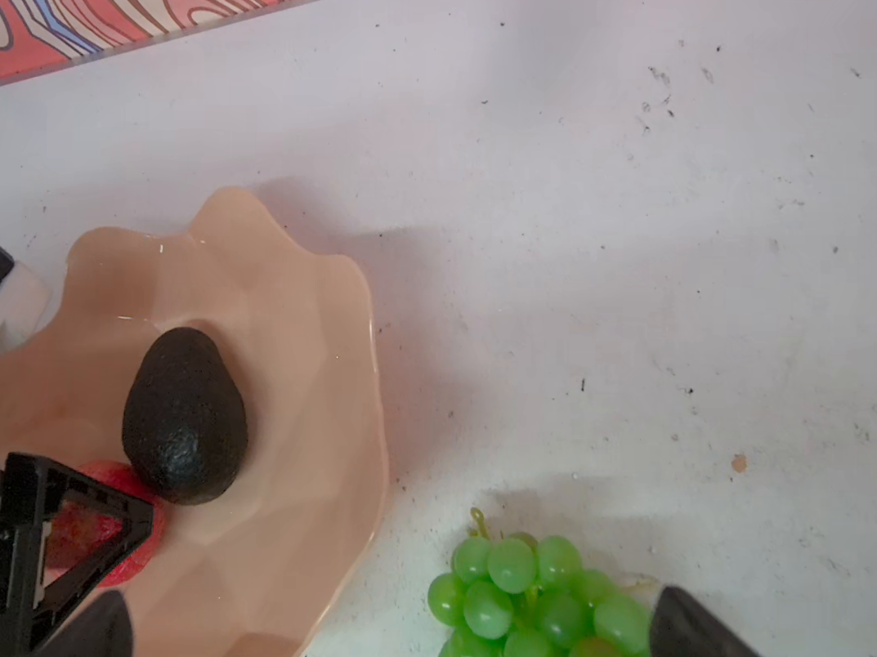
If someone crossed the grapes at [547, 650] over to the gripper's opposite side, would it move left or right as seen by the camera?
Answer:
Left
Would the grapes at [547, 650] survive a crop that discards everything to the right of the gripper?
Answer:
No
